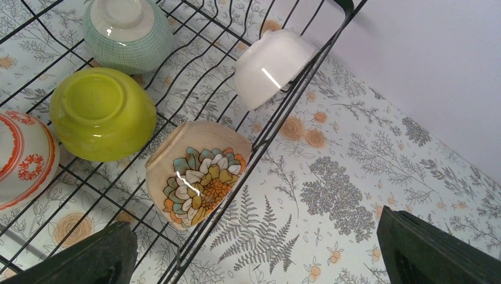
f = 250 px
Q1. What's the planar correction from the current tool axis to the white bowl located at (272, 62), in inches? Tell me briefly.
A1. It's 0.6 inches right and 1.3 inches up.

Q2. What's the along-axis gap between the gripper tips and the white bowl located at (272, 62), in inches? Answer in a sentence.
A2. In the gripper's forward direction, the gap from the tips to the white bowl located at (272, 62) measures 8.4 inches.

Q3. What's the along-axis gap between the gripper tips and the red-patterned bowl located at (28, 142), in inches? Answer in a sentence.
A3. In the gripper's forward direction, the gap from the tips to the red-patterned bowl located at (28, 142) measures 5.7 inches.

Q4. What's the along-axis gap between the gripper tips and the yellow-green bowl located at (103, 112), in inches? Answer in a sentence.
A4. In the gripper's forward direction, the gap from the tips to the yellow-green bowl located at (103, 112) measures 7.0 inches.

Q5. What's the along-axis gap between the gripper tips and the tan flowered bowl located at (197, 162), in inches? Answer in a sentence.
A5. In the gripper's forward direction, the gap from the tips to the tan flowered bowl located at (197, 162) measures 4.4 inches.

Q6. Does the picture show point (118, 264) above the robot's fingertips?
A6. No.

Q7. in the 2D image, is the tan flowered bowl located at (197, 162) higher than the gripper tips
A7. Yes.

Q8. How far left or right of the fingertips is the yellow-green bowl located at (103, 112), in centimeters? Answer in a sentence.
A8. Taken left-right from the claw, the yellow-green bowl located at (103, 112) is located 16.3 centimeters left.

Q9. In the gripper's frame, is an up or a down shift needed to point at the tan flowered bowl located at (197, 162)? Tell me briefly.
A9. Move down.

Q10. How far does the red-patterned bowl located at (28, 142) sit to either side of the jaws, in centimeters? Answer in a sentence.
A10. The off-center distance of the red-patterned bowl located at (28, 142) from the gripper centerline is 22.4 centimeters left.

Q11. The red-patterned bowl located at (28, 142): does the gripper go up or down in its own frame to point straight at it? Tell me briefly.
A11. It's down in the gripper's frame.

